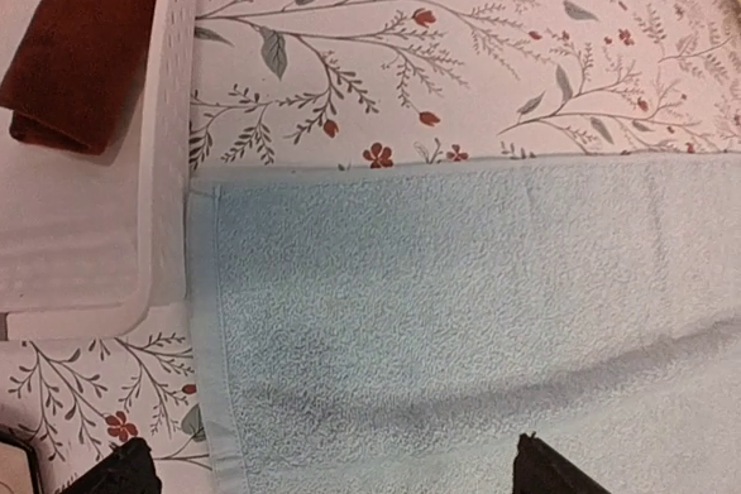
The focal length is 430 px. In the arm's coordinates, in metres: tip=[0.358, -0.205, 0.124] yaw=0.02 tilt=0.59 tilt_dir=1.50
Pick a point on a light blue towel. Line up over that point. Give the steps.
Light blue towel: at (396, 321)
Where the gripper would land: (321, 382)
Gap right in the picture ~ 0.040 m
Gap up in the picture ~ 0.031 m
Picture right, in the arm's axes = (cos(yaw), sin(yaw)) = (cos(0.02), sin(0.02)) = (1.000, 0.020)
Picture up, in the arm's axes = (-sin(yaw), cos(yaw)) = (-0.020, 1.000)
Move = gap right * picture right + gap up * picture up = 0.040 * (1.000, 0.020) + 0.031 * (-0.020, 1.000) = (0.039, 0.032) m
Goal = tip + move = (0.358, -0.205) + (0.039, 0.032) = (0.397, -0.173) m
Length of the move = sqrt(0.039**2 + 0.032**2) = 0.050 m
Already lined up (within 0.02 m)? 0.050 >= 0.02, so no
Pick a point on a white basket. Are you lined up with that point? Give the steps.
White basket: at (56, 243)
Where the gripper would land: (321, 382)
Gap right in the picture ~ -0.156 m
Gap up in the picture ~ 0.072 m
Picture right, in the arm's axes = (cos(yaw), sin(yaw)) = (cos(0.02), sin(0.02)) = (1.000, 0.020)
Picture up, in the arm's axes = (-sin(yaw), cos(yaw)) = (-0.020, 1.000)
Move = gap right * picture right + gap up * picture up = -0.156 * (1.000, 0.020) + 0.072 * (-0.020, 1.000) = (-0.157, 0.069) m
Goal = tip + move = (0.358, -0.205) + (-0.157, 0.069) = (0.201, -0.136) m
Length of the move = sqrt((-0.157)**2 + 0.069**2) = 0.171 m
Lined up (within 0.02 m)? 0.171 >= 0.02, so no
